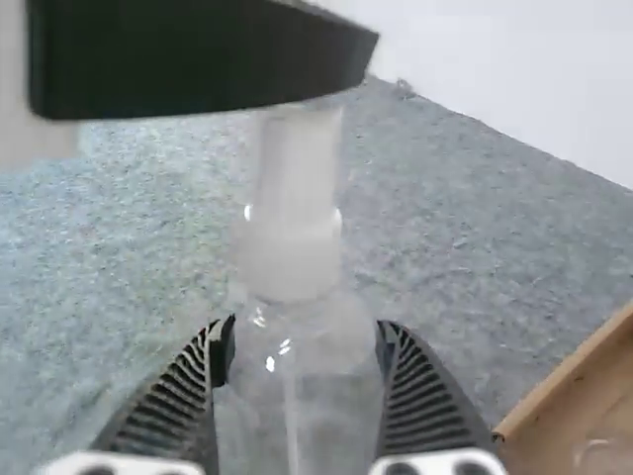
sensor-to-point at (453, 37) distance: 0.466 metres
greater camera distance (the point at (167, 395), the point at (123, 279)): The point at (123, 279)
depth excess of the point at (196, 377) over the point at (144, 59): 0.039 metres
